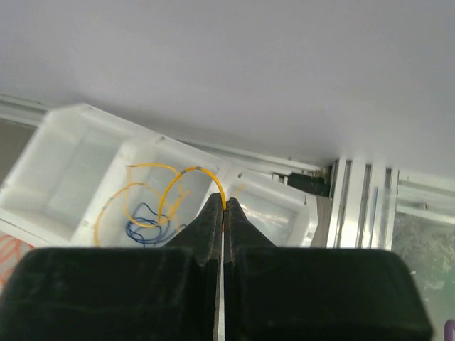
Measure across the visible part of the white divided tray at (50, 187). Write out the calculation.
Actual span ≈ 18.9 cm
Opposite edges: (14, 236), (105, 113)
Apparent span = sqrt((105 - 14)^2 + (236 - 113)^2) = 153 px
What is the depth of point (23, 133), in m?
0.433
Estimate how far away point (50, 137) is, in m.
0.361
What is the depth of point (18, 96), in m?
0.459
